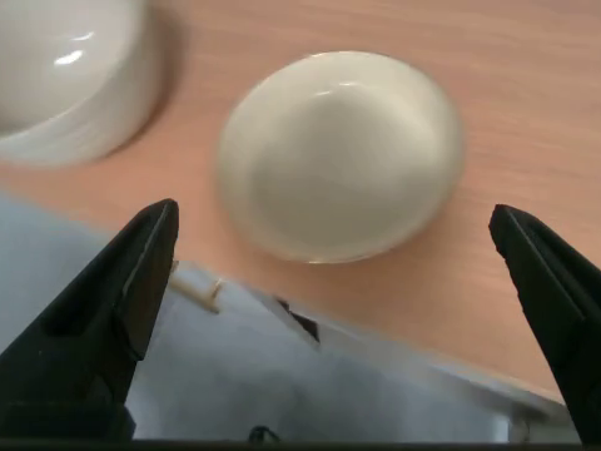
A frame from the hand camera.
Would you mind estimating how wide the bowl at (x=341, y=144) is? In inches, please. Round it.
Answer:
6 inches.
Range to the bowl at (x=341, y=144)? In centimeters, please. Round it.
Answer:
24 centimeters.
